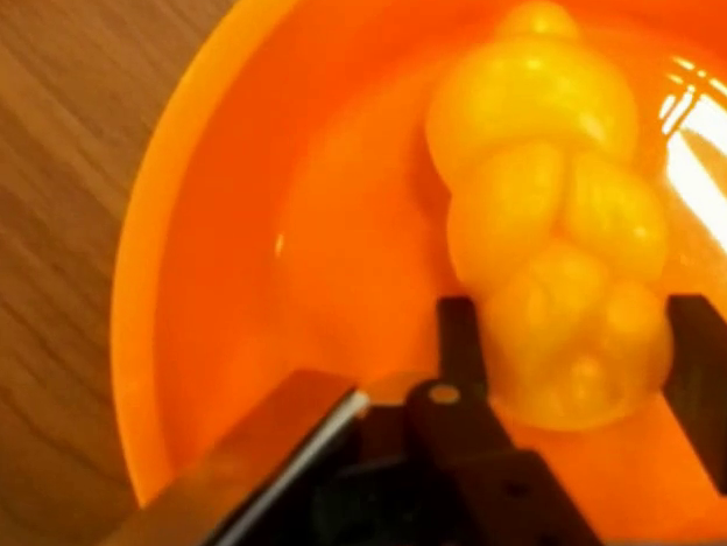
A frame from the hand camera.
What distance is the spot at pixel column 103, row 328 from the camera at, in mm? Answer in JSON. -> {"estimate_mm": 184}
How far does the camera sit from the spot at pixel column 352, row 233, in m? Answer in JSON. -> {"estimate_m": 0.181}
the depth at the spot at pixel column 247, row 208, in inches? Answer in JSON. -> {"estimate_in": 6.6}
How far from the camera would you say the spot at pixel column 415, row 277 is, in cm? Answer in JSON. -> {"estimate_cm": 18.1}
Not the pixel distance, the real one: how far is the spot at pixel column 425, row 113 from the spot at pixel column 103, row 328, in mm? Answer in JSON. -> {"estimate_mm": 81}
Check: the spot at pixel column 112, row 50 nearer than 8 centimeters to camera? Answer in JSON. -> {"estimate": false}
